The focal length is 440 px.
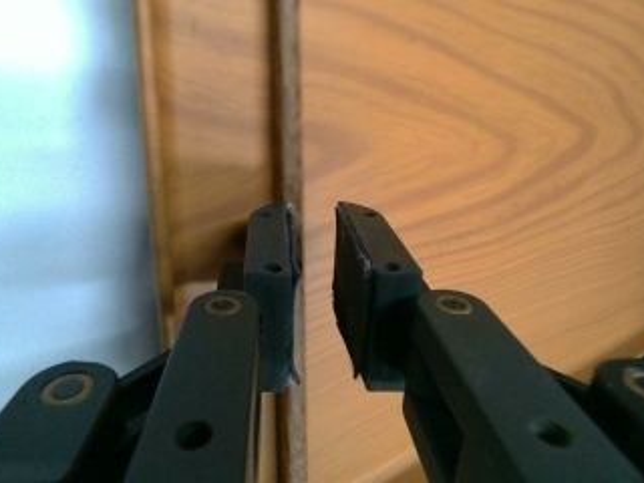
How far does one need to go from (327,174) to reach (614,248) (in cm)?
20.2

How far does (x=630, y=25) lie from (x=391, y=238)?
202mm

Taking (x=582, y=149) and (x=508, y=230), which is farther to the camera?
(x=582, y=149)

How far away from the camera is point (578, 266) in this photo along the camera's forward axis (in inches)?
8.85

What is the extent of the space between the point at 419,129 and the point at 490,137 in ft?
0.124

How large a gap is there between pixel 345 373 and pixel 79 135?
101 millimetres

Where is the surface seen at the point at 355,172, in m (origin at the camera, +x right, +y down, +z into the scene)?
(0.009, -0.020, 0.126)

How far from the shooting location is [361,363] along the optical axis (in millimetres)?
83

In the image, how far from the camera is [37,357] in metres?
0.087

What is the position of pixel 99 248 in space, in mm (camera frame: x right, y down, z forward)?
(-48, 2, 91)

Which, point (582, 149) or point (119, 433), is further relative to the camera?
point (582, 149)

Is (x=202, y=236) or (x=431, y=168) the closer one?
(x=202, y=236)

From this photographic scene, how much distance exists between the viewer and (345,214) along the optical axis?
0.099 m

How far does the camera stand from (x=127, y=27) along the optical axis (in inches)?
3.42

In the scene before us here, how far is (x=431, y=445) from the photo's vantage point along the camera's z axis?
0.220 ft

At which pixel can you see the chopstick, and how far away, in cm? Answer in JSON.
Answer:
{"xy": [290, 131], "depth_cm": 10.9}

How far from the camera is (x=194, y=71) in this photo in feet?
0.306

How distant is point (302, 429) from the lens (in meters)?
0.118
